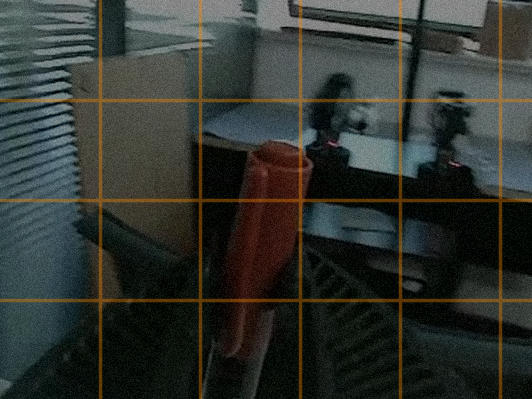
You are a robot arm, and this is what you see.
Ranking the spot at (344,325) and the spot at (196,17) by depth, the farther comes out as the spot at (196,17).
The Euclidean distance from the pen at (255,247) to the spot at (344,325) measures 0.03 m.
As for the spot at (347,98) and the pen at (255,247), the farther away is the spot at (347,98).
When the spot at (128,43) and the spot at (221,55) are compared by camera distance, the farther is the spot at (221,55).
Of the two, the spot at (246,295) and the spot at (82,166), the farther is the spot at (82,166).
